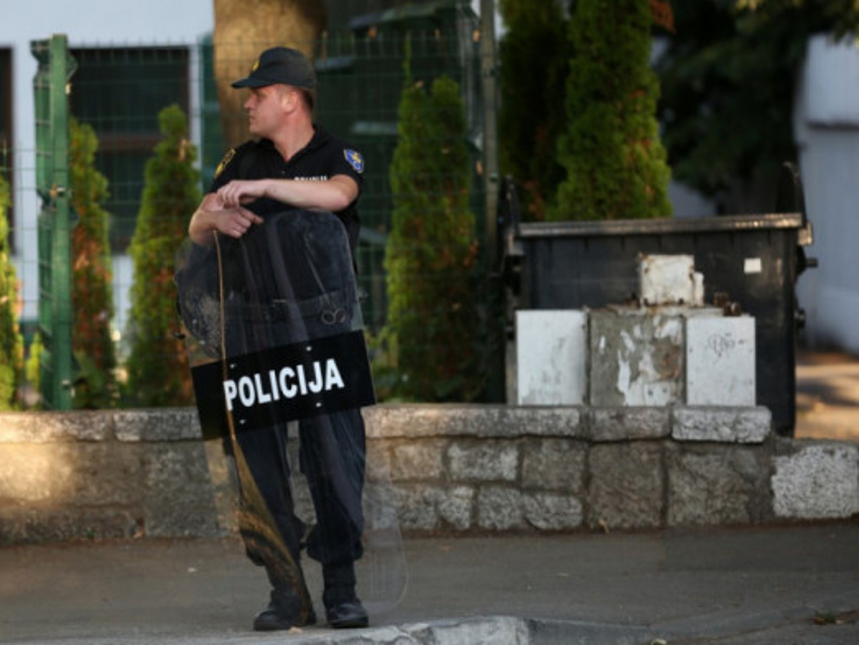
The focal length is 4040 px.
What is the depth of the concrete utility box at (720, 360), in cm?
1719.4
